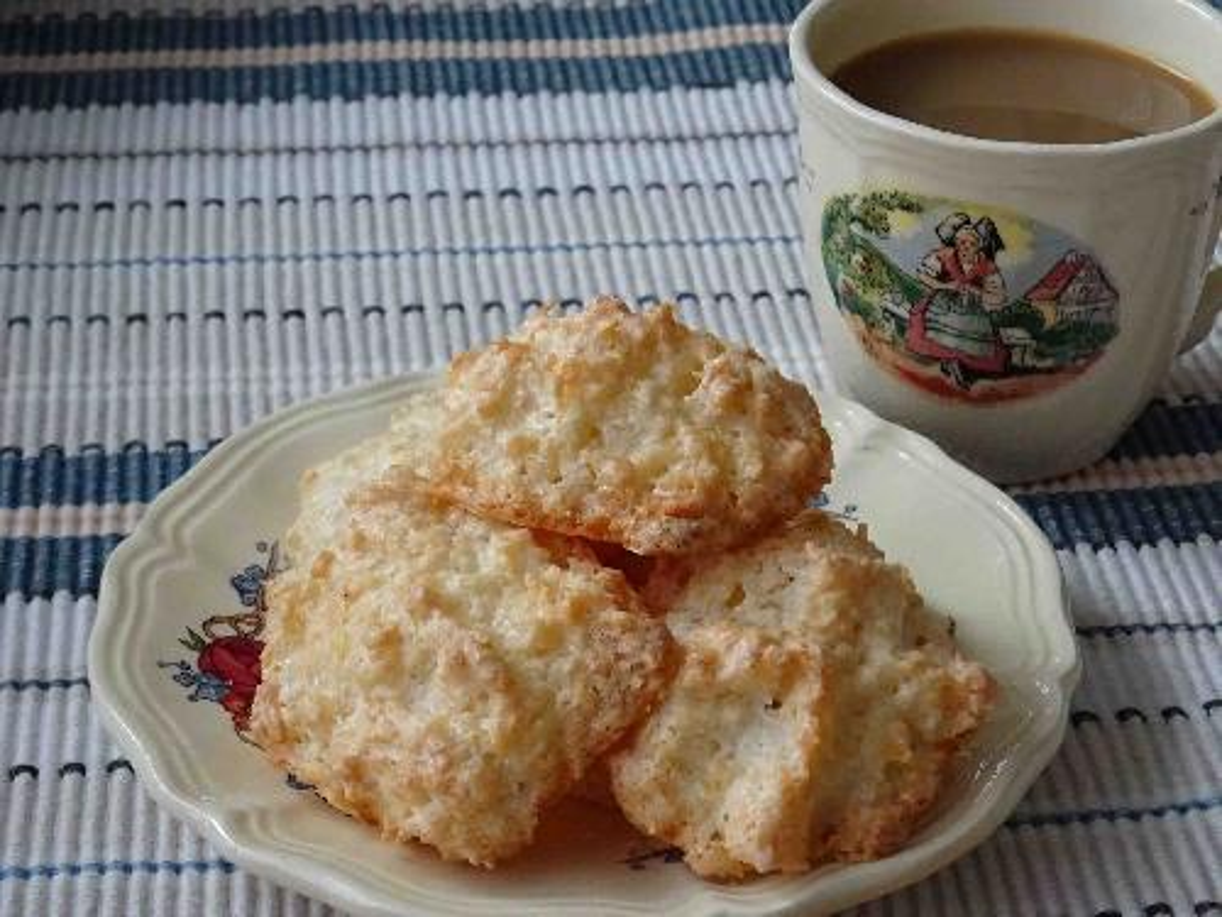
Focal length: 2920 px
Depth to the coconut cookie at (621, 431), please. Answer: Around 45.3 centimeters
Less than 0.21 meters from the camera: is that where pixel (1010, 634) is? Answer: No
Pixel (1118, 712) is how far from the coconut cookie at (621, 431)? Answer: Around 10.2 centimeters
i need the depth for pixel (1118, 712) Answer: Around 49.0 centimeters
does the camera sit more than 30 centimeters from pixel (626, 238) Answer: Yes
